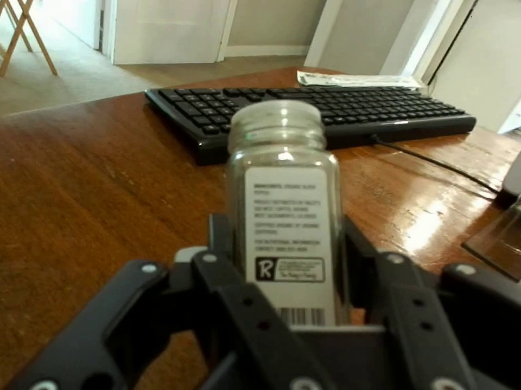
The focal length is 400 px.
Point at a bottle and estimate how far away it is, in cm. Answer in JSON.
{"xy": [284, 188], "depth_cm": 14.9}
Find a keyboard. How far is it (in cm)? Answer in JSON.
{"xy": [392, 112], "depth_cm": 50.9}
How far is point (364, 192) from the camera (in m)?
0.37
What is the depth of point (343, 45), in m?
2.25
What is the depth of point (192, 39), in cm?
297.0
